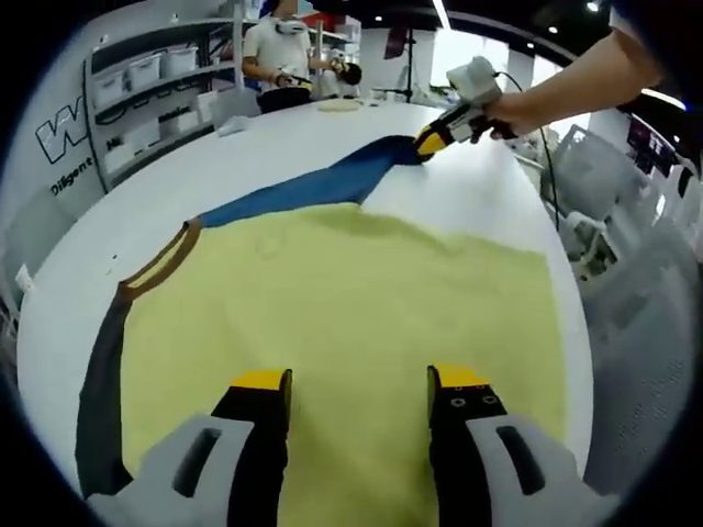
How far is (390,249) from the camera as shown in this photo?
215 millimetres

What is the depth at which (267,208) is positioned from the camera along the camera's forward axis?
262 millimetres

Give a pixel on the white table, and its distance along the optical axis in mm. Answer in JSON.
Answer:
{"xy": [461, 192], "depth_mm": 316}

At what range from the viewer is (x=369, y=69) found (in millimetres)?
3611

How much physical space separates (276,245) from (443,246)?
163 millimetres

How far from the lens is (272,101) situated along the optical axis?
1134mm

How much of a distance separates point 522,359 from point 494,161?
20.45 inches

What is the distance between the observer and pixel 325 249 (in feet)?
0.695

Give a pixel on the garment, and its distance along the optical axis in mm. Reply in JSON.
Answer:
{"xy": [341, 318], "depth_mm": 161}

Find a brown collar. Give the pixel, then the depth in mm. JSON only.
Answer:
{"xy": [165, 258], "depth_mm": 195}

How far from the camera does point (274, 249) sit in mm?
210

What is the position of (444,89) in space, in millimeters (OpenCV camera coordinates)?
(1410, -2780, 2765)

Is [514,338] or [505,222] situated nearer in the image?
[514,338]

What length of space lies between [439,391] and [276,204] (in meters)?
0.259

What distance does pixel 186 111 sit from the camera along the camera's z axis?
160.2 cm

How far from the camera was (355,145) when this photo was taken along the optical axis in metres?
0.462

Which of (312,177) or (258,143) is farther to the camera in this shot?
(258,143)

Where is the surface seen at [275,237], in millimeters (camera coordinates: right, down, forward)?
(-81, -26, 223)

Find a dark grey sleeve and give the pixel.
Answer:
(99, 384)

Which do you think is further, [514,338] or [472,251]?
[472,251]

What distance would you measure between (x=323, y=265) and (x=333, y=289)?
28 millimetres
